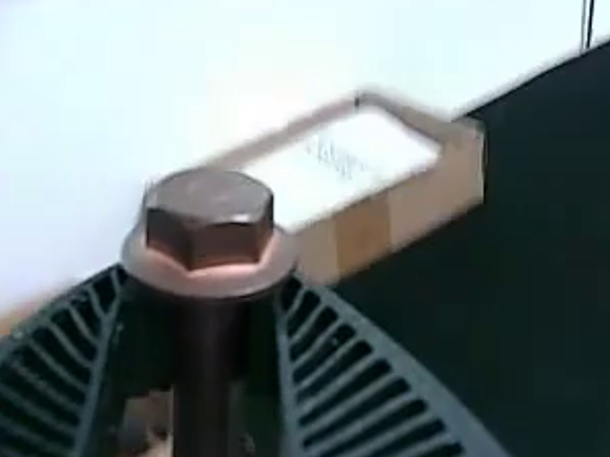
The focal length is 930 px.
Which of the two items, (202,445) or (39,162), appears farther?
(39,162)

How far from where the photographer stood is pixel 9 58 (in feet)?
1.866

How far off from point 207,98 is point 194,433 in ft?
1.869

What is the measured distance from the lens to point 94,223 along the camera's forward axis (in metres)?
0.666

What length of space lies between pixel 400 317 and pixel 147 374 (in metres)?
0.471

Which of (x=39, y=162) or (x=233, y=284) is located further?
(x=39, y=162)

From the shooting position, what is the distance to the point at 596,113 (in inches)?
30.41

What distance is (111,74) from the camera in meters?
0.623

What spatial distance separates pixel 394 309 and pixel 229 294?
0.485m

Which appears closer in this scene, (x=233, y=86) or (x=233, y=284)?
(x=233, y=284)

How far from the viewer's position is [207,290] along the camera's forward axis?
4.63 inches

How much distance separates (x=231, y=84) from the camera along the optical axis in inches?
27.38

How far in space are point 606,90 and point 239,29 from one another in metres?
0.330

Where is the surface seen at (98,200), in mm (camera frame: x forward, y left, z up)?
(661, 148, 19)

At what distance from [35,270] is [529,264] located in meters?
0.336

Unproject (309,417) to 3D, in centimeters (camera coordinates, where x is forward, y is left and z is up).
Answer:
(9.7, 0.0, -1.9)

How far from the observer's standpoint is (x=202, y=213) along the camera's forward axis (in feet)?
0.387

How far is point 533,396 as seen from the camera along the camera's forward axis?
528 millimetres

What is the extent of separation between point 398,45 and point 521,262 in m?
0.257

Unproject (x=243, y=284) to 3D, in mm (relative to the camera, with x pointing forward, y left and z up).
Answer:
(119, 8, -7)

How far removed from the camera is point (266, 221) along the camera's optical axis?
0.121 metres
